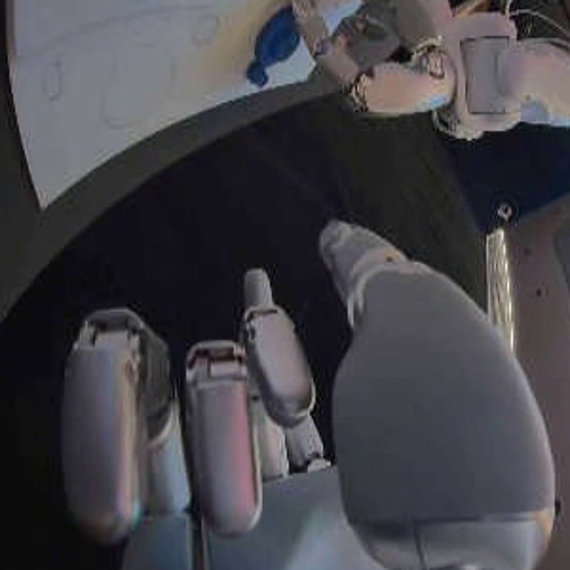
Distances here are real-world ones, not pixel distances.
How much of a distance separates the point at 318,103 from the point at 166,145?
377 millimetres

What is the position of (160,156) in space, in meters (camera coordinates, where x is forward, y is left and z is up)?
(0.294, 0.158, 0.128)

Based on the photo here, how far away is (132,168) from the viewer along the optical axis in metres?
0.265

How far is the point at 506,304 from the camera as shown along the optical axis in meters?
1.792

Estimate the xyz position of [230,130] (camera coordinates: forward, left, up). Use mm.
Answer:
(375, 88, 191)

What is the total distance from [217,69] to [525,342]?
242.5 centimetres

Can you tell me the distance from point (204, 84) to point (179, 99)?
0.028 meters

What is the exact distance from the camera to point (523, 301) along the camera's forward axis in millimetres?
1641

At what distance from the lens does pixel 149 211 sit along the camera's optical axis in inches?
11.34

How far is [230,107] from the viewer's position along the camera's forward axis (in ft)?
1.208

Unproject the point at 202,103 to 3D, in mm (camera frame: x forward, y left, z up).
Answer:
(252, 94, 157)

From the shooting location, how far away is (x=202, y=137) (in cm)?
33.9

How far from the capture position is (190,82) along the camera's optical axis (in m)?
0.212

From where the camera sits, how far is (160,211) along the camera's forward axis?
0.977 ft

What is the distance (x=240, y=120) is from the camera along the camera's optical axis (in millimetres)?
386
